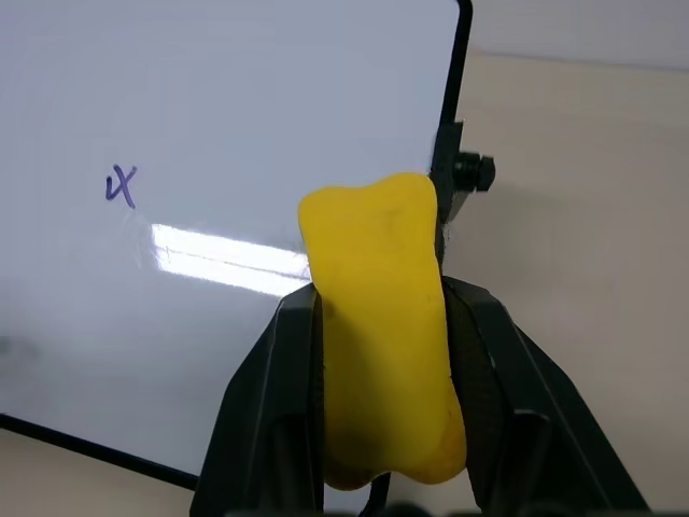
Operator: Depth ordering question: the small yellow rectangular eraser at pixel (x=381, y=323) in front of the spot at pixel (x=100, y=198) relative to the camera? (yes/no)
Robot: yes
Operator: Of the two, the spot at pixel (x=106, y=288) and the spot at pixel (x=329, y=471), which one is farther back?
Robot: the spot at pixel (x=106, y=288)
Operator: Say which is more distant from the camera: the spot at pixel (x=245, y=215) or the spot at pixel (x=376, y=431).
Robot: the spot at pixel (x=245, y=215)
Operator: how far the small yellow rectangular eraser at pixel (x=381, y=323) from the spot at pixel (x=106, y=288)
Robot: 11.7 cm
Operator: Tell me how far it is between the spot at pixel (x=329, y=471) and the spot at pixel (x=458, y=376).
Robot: 3.1 cm
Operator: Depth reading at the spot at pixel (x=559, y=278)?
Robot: 22.7 cm
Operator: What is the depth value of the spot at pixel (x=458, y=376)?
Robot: 8.3 cm
